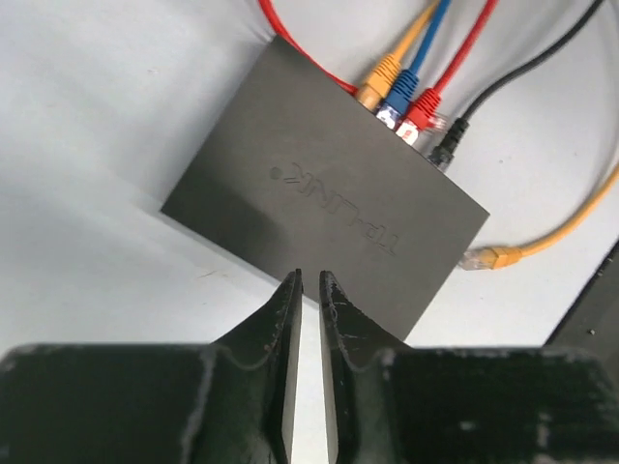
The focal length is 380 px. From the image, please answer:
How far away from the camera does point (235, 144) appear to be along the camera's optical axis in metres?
0.174

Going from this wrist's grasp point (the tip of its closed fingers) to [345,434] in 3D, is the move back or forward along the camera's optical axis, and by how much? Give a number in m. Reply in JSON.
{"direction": "back", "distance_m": 0.093}

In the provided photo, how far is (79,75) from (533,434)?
0.690ft

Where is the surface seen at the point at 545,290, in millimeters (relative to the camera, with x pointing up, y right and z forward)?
(-43, 179, 288)

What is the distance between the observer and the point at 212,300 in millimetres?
213

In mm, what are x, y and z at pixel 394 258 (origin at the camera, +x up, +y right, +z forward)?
(-13, 45, 211)

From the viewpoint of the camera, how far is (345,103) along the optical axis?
7.32 inches

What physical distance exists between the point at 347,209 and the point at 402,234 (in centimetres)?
3.7

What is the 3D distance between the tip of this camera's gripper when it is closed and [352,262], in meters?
0.060

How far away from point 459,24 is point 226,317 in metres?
0.221

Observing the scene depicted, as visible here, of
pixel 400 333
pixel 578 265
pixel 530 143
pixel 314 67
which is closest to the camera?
pixel 314 67

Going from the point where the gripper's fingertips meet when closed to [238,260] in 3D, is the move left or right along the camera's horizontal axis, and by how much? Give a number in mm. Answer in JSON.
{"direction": "left", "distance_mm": 40}

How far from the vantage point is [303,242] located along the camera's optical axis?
19.3 cm

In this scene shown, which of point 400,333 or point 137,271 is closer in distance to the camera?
point 137,271

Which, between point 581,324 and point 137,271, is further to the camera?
point 581,324

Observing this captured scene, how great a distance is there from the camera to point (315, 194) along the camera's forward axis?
0.190 m

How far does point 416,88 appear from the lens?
0.223 m

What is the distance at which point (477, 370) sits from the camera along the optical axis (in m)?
0.033

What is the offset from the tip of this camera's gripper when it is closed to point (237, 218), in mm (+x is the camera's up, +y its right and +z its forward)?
(25, -34, 32)

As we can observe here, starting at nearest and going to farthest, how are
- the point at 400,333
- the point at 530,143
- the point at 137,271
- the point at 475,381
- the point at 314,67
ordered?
the point at 475,381, the point at 314,67, the point at 137,271, the point at 400,333, the point at 530,143

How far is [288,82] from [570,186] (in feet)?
0.740

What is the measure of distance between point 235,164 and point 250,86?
0.036 meters

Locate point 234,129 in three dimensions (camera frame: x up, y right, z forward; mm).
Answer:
(49, -36, 173)

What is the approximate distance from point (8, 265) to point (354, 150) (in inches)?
7.00

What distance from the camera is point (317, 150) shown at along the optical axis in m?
0.186

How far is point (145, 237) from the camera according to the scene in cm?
19.6
